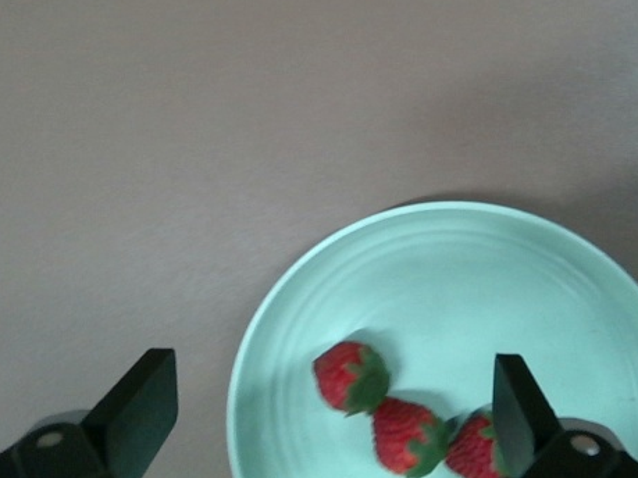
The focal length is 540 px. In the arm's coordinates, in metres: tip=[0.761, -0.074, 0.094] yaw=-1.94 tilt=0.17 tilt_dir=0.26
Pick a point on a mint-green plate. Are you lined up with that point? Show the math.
Mint-green plate: pixel (446, 284)
Going straight down, the gripper lands at: (367, 320)
Offset right in the picture ≈ 0.037 m
Offset up in the picture ≈ 0.016 m
Picture right, in the arm's axes = (cos(yaw), sin(yaw)) = (cos(-1.94), sin(-1.94)) = (-0.361, -0.933)
Picture up, in the arm's axes = (-sin(yaw), cos(yaw)) = (0.933, -0.361)
Move = offset right * picture right + offset up * picture up = 0.037 * (-0.361, -0.933) + 0.016 * (0.933, -0.361) = (0.002, -0.040) m
Target = tip + move = (0.761, -0.074) + (0.002, -0.040) = (0.763, -0.114) m
Distance to move = sqrt(0.002^2 + (-0.040)^2) = 0.040 m
Lined up (within 0.02 m)? 0.040 >= 0.02, so no
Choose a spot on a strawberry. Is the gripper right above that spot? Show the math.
Strawberry: pixel (410, 434)
Going straight down, the gripper lands at: (367, 320)
Offset right in the picture ≈ 0.020 m
Offset up in the picture ≈ -0.044 m
Picture right, in the arm's axes = (cos(yaw), sin(yaw)) = (cos(-1.94), sin(-1.94)) = (-0.361, -0.933)
Picture up, in the arm's axes = (-sin(yaw), cos(yaw)) = (0.933, -0.361)
Move = offset right * picture right + offset up * picture up = 0.020 * (-0.361, -0.933) + (-0.044) * (0.933, -0.361) = (-0.048, -0.003) m
Target = tip + move = (0.761, -0.074) + (-0.048, -0.003) = (0.713, -0.077) m
Distance to move = sqrt((-0.048)^2 + (-0.003)^2) = 0.048 m
Lined up (within 0.02 m)? 0.048 >= 0.02, so no
